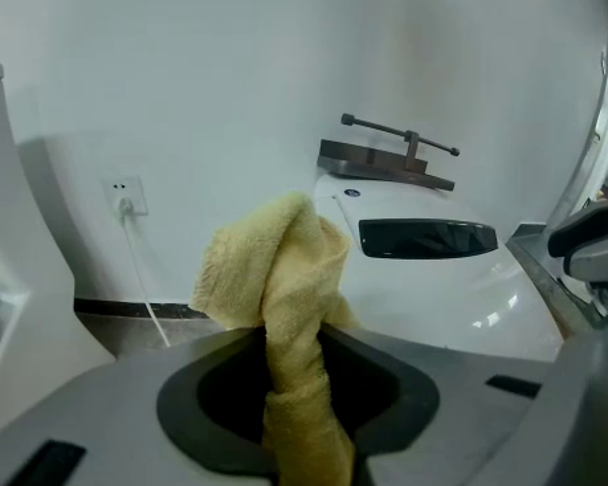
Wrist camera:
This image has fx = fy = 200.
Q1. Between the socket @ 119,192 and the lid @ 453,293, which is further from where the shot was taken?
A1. The socket is the more distant one.

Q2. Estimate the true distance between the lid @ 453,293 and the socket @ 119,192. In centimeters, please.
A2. ~57.2 centimeters

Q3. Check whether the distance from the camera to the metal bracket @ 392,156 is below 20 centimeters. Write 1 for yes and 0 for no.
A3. 0

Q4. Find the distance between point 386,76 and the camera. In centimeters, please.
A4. 29.5 centimeters, roughly.

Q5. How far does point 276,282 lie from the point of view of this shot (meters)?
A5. 0.082 meters.

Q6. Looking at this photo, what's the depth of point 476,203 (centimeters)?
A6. Close to 59.8 centimeters.

